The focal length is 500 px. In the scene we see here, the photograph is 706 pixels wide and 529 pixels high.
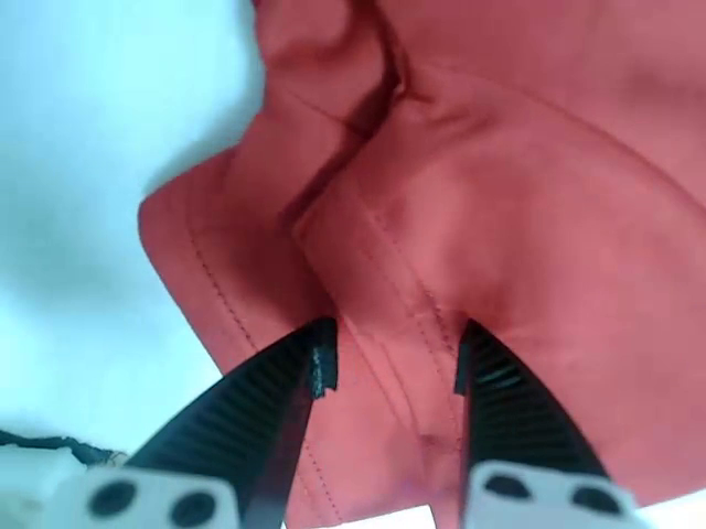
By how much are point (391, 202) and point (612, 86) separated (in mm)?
58

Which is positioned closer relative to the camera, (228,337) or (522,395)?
(522,395)

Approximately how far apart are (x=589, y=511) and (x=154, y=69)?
0.383 feet

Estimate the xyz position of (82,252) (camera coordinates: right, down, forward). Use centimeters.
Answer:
(-6.8, -0.1, 12.9)

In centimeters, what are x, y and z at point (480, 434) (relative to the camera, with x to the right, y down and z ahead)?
(2.4, 3.2, 9.0)

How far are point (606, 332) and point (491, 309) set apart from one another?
3.2 cm

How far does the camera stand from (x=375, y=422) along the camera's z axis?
0.490 ft

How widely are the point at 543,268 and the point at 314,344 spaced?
0.063 m

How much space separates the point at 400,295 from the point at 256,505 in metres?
0.069

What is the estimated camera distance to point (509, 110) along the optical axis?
0.401 ft

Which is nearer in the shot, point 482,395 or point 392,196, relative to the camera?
point 482,395

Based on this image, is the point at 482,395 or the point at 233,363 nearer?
the point at 482,395

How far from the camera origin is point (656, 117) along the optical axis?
0.120 m

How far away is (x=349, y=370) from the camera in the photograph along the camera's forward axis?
0.145 m

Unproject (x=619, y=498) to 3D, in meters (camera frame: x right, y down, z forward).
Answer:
(0.041, 0.036, 0.075)

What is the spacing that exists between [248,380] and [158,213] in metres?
0.050

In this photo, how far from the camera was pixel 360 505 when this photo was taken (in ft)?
0.544

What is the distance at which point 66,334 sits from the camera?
139 millimetres

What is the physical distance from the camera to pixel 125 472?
0.258 feet

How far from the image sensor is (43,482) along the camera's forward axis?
14.5cm

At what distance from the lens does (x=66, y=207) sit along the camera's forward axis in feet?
0.406
